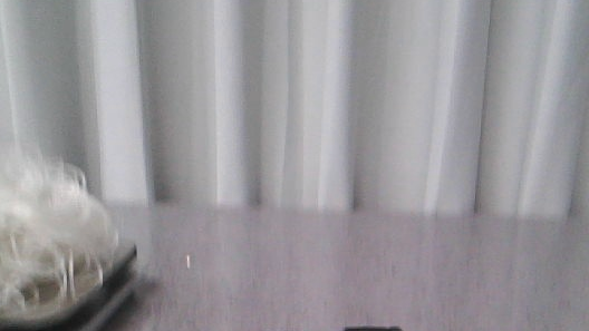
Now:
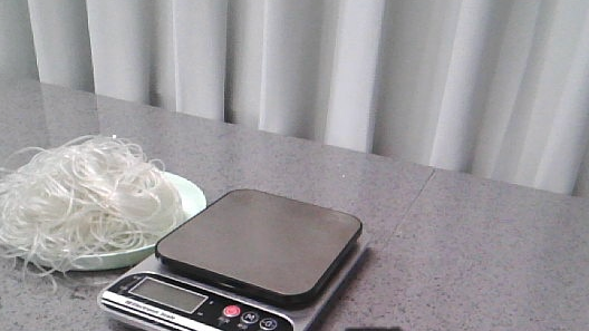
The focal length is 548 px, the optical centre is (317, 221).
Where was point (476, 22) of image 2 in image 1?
[233, 63]
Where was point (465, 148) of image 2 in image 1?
[250, 186]
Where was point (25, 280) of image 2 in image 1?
out of view
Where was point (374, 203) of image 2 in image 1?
[159, 242]
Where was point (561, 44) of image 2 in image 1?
[312, 76]
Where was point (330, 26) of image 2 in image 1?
[88, 82]
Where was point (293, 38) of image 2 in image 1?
[49, 98]
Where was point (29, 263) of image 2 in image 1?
out of view
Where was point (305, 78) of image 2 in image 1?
[70, 140]
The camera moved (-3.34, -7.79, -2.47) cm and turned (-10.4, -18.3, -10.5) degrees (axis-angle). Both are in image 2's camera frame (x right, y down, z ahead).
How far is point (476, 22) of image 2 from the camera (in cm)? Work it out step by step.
In image 1: (233, 63)
Lens distortion: small
With the camera's turn undone = (233, 63) rotated by (10.4, 18.3, 10.5) degrees = (452, -52)
Parallax in y = -52 − 22 = -74 px
Pixels from centre = -52 − 221 = -273 px
Depth = (focal length × move down − pixels from centre × move ahead) / parallax = (548 × (-7.79) − (-273) × (-2.47)) / (-74) = (-4268.92 − 674.31) / (-74) = -4943.23 / (-74) = 66.8 cm
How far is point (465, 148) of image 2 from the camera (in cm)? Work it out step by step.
In image 1: (250, 186)
Lens distortion: small
With the camera's turn undone = (250, 186) rotated by (10.4, 18.3, 10.5) degrees = (444, 87)
Parallax in y = 87 − 148 = -61 px
Pixels from centre = 87 − 221 = -134 px
Depth = (focal length × move down − pixels from centre × move ahead) / parallax = (548 × (-7.79) − (-134) × (-2.47)) / (-61) = (-4268.92 − 330.98) / (-61) = -4599.9 / (-61) = 75.4 cm
